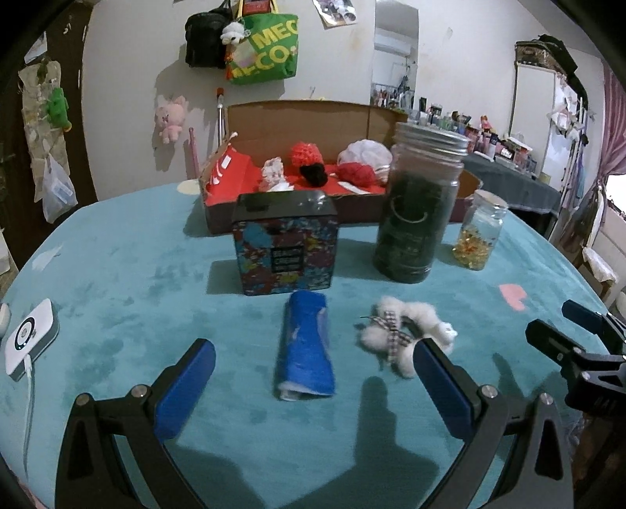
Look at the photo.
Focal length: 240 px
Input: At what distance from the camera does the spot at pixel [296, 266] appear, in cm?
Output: 16.6 cm
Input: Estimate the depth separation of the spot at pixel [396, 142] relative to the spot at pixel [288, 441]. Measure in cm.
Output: 4.9 cm
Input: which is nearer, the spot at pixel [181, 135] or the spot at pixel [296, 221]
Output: the spot at pixel [296, 221]
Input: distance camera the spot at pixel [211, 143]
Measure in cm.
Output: 106.1 cm
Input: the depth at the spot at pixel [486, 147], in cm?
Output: 98.8 cm
